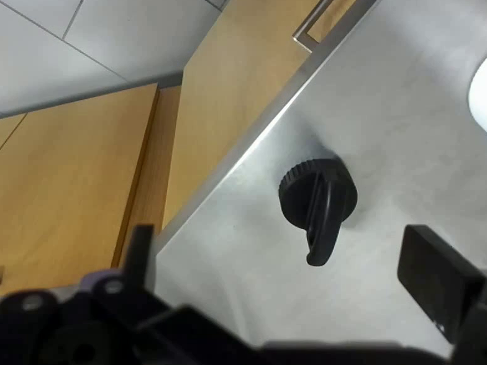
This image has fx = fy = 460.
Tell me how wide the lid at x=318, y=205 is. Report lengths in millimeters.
About 65 mm.
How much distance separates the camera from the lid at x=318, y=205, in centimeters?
About 40.0 cm.
